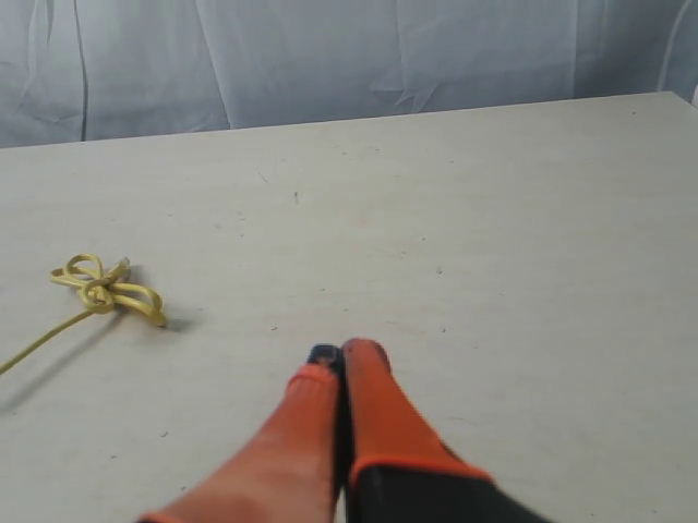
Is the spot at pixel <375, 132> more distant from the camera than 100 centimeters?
no
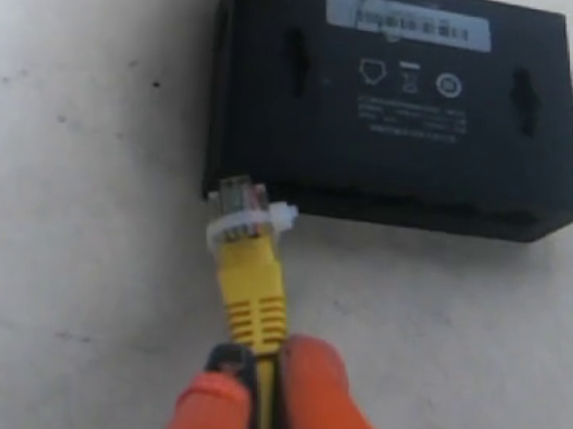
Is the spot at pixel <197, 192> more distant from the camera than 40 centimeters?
no
